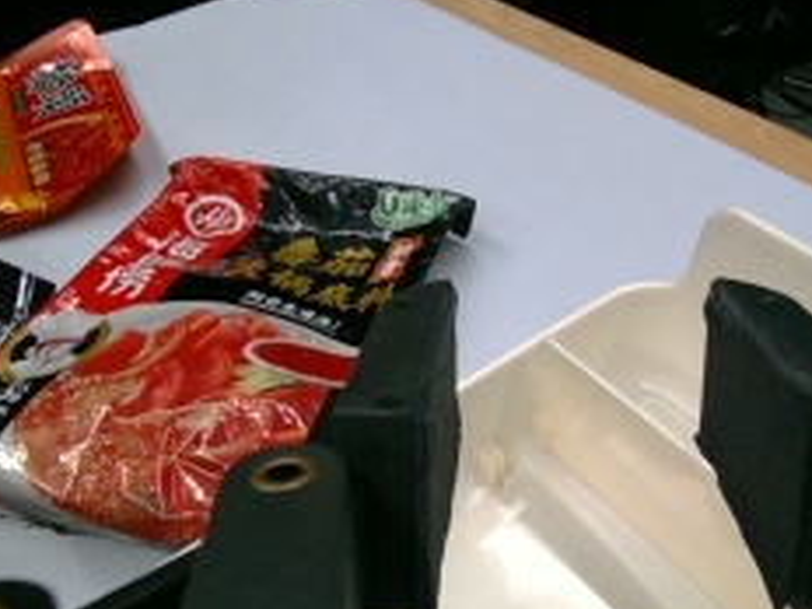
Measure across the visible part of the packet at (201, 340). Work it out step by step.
Actual size ≈ 19.6 cm
Endpoints: (28, 514), (362, 180)
Apparent size = √((362 − 28)² + (514 − 180)²) = 472 px
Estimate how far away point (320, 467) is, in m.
0.070
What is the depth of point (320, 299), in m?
0.320
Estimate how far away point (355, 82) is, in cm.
50.5
